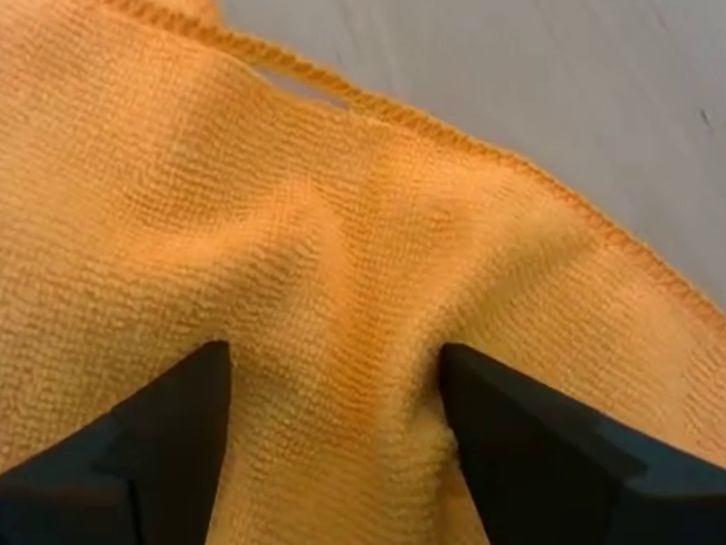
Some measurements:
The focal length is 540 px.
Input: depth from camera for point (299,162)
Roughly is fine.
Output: 11cm or so.
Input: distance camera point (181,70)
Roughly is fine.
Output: 11cm from the camera.
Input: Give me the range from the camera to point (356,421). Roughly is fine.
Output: Its depth is about 10cm.
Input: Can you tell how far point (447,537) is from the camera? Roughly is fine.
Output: Depth: 11cm.
